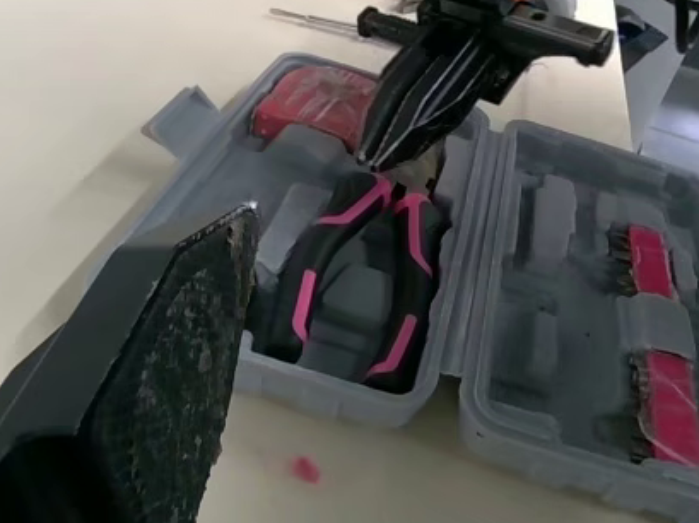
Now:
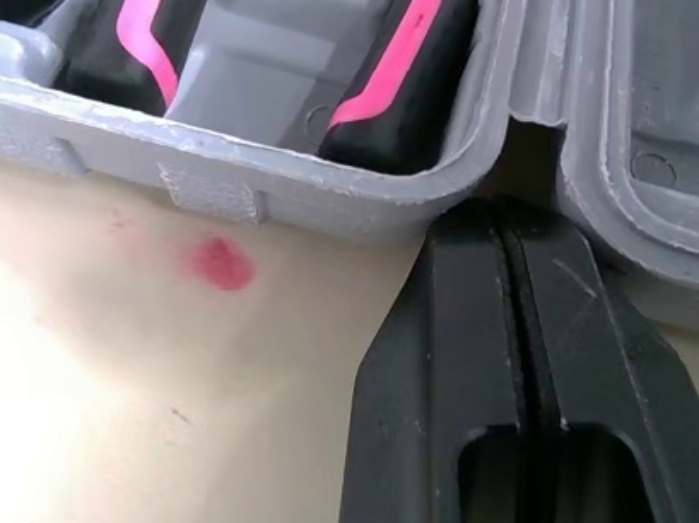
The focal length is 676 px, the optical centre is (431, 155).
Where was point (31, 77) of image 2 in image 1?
[250, 359]
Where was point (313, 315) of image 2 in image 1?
[362, 469]
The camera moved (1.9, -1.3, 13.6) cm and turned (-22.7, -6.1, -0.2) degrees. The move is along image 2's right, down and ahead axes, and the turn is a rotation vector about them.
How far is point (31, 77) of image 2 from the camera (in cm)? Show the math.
In image 1: (250, 359)
Lens distortion: small
Without the rotation = (250, 359) rotated by (22.7, 6.1, 0.2) degrees = (331, 83)
Disparity in x = 331 - 31 = 300 px
Pixels from centre = 331 - 431 = -100 px
Depth = (focal length * move right - pixels from centre * move ahead) / disparity = (676 * 1.9 - (-100) * 13.6) / 300 = (1284.4 - (-1360)) / 300 = 2644.4 / 300 = 8.8 cm
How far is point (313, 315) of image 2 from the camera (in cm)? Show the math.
In image 1: (362, 469)
Lens distortion: small
Without the rotation = (362, 469) rotated by (22.7, 6.1, 0.2) degrees = (438, 180)
Disparity in y = 180 - 315 = -135 px
Pixels from centre = 180 - 155 = 25 px
Depth = (focal length * move down - pixels from centre * move ahead) / disparity = (676 * (-1.3) - 25 * 13.6) / (-135) = (-878.8 - 340) / (-135) = -1218.8 / (-135) = 9.0 cm
